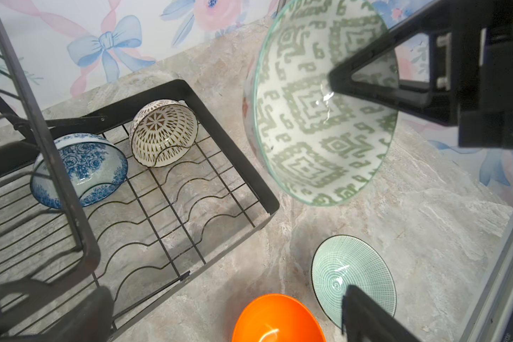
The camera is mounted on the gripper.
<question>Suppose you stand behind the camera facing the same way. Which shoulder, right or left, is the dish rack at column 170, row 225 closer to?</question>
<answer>left</answer>
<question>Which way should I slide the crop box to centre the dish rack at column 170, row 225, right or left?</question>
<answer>left</answer>
